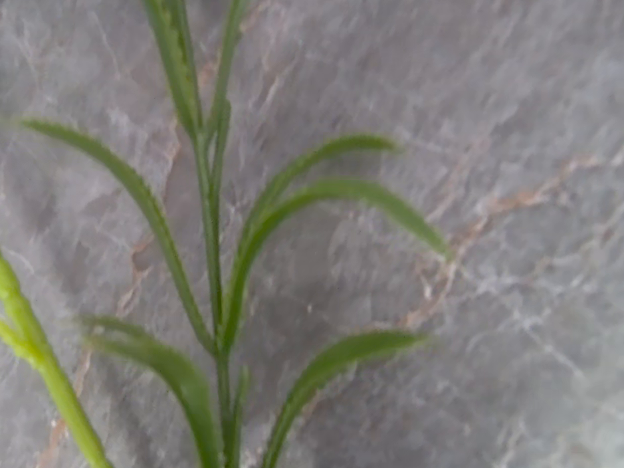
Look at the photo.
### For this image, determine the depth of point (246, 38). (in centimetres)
I'd estimate 9.4 cm.

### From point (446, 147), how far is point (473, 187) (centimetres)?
Somewhere around 0.8 cm.

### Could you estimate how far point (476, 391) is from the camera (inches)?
Around 3.5 in.

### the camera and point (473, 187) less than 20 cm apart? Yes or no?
Yes

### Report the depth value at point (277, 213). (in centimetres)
The depth is 9.4 cm.

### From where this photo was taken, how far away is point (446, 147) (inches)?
Its depth is about 3.5 in.

